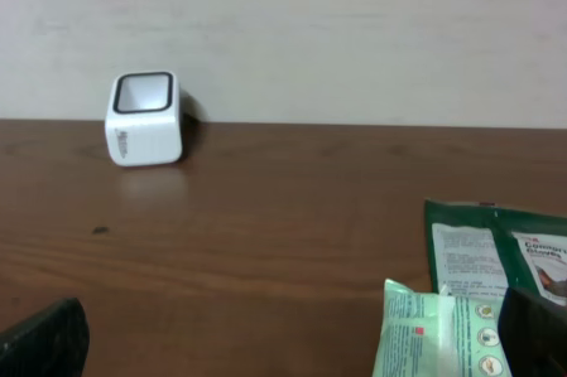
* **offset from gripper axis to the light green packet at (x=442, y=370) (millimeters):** right 91 / down 129
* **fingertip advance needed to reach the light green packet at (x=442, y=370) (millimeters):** 99
